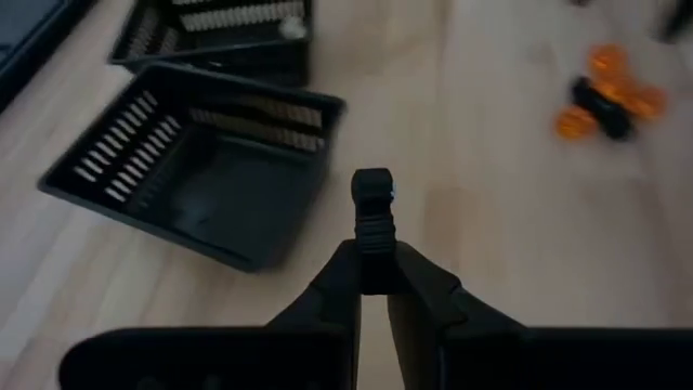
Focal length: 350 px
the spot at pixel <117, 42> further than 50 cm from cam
No
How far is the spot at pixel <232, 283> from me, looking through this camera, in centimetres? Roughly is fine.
~22 cm
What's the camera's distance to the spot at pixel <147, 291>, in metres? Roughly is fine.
~0.22 m
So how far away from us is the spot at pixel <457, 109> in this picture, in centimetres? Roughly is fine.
~27 cm
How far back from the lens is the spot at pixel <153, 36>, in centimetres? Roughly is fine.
~30 cm
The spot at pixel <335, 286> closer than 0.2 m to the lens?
Yes
